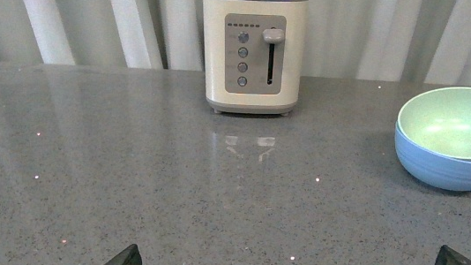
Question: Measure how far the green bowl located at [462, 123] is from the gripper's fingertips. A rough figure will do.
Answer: roughly 44 centimetres

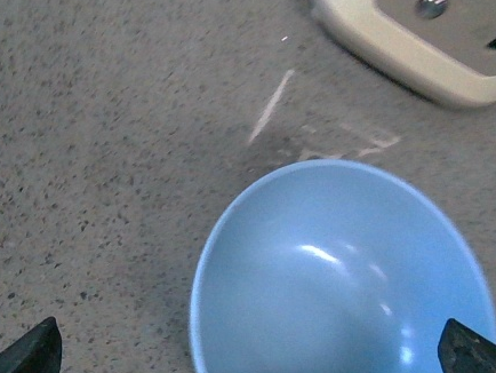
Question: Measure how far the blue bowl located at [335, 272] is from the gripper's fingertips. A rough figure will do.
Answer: roughly 14 centimetres

